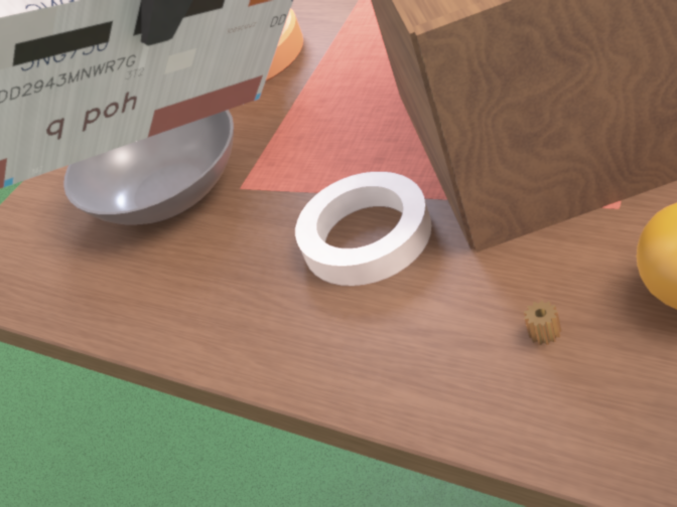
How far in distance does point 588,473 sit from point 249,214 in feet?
1.35

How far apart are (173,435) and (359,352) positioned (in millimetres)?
1156

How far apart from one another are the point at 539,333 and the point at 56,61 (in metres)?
0.41

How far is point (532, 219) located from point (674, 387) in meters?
0.18

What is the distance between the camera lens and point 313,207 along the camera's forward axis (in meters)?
0.83

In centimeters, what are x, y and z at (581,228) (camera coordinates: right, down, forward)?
(19.1, -1.9, 75.0)

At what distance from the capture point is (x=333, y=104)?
97.3 centimetres

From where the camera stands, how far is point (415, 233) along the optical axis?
0.77 meters

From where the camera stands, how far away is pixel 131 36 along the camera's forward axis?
0.40 meters

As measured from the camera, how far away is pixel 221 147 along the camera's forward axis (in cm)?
94.3

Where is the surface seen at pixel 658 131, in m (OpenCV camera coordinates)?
(0.242, -0.092, 0.720)

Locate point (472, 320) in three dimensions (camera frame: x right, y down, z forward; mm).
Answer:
(101, 50, 717)

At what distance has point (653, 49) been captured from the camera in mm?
671

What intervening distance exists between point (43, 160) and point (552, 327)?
38.9cm

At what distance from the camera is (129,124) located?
1.436ft

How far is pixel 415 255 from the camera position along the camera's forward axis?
0.78 metres

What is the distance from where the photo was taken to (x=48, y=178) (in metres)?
1.03
